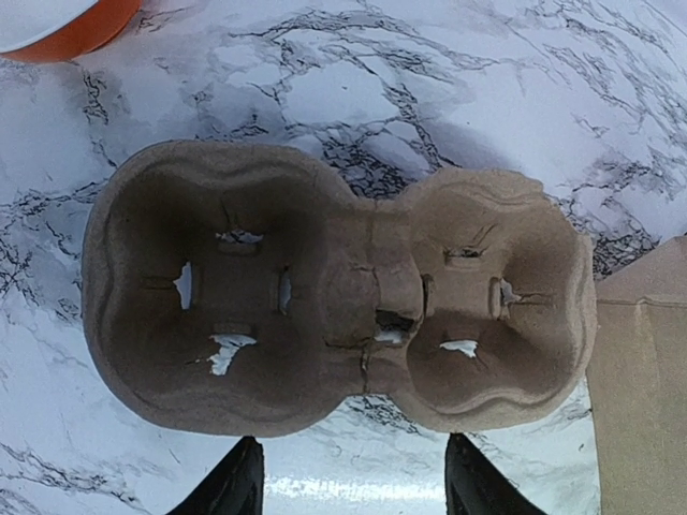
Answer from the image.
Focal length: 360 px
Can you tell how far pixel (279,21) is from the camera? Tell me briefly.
Roughly 17.1 centimeters from the viewpoint.
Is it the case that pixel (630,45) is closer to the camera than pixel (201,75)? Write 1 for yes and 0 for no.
0
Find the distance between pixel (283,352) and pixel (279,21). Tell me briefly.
About 17.5 centimeters.
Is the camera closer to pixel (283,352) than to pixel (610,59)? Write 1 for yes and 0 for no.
1
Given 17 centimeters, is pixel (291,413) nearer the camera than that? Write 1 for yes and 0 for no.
1
